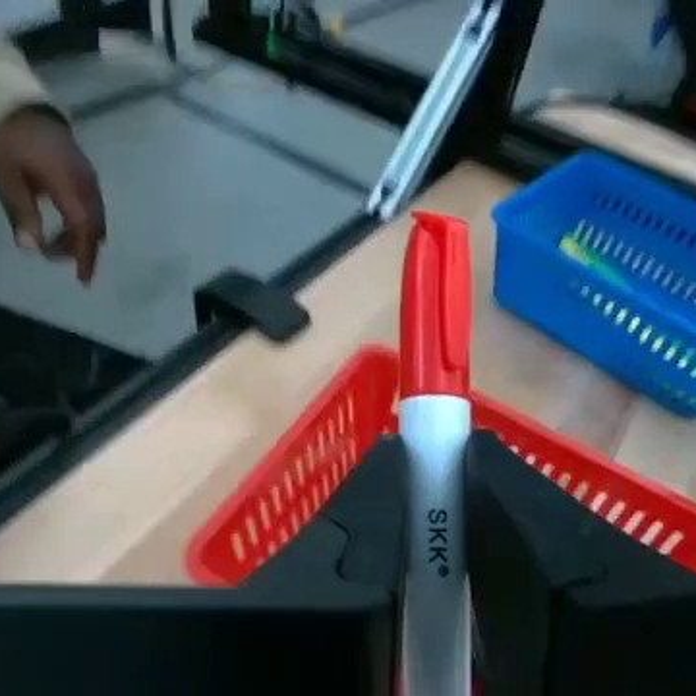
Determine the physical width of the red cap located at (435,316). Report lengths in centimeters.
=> 1.2
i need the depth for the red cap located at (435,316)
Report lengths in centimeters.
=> 10.9
